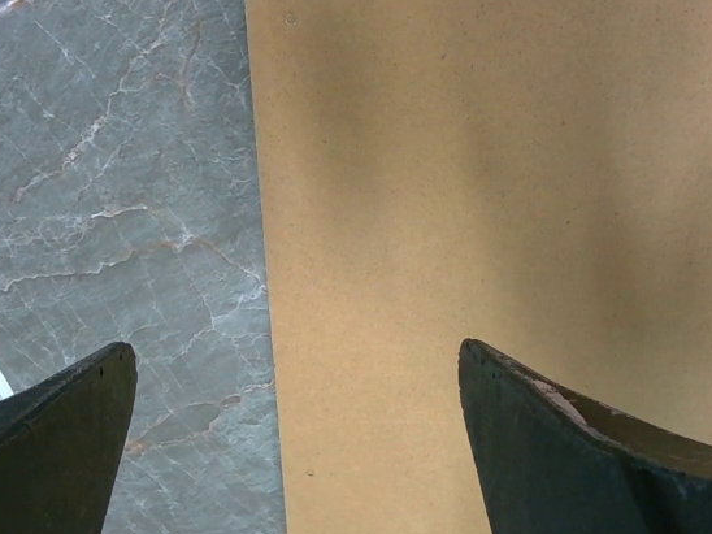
(1) Let me know the depth of the surface at (285, 511).
Solution: 27.6 cm
(2) Let me know the depth of the surface at (502, 387).
Solution: 11.8 cm
(3) Let me know the depth of the surface at (612, 160).
Solution: 19.0 cm
(4) Let me know the depth of the surface at (376, 298).
Solution: 21.9 cm
(5) Let me know the depth of the surface at (92, 112).
Solution: 19.9 cm
(6) Let me know the depth of the surface at (656, 507).
Solution: 6.9 cm
(7) Say how far the surface at (656, 507) is from the surface at (285, 511).
Solution: 23.8 cm
(8) For this image, is the surface at (672, 387) less than 40 cm away from the camera?
Solution: yep
